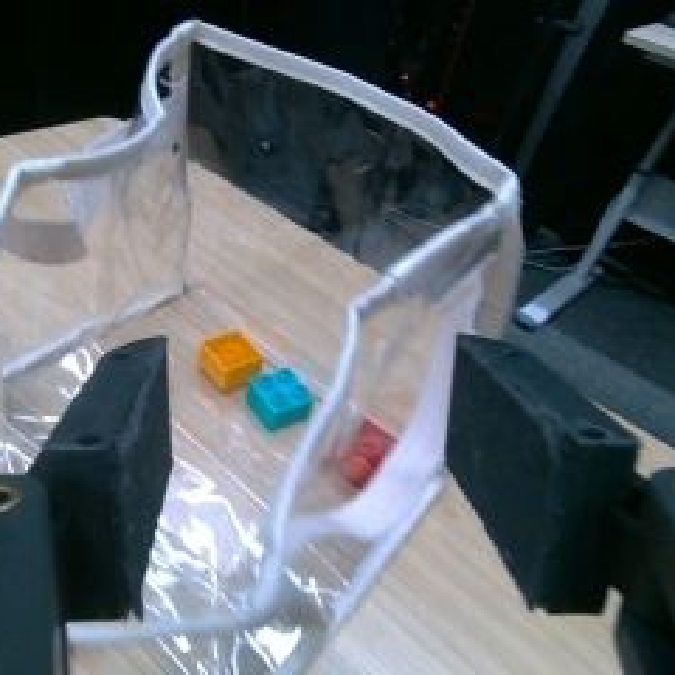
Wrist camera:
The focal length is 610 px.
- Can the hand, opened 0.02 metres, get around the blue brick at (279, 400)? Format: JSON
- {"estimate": false}
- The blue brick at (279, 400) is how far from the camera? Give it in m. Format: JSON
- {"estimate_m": 0.38}
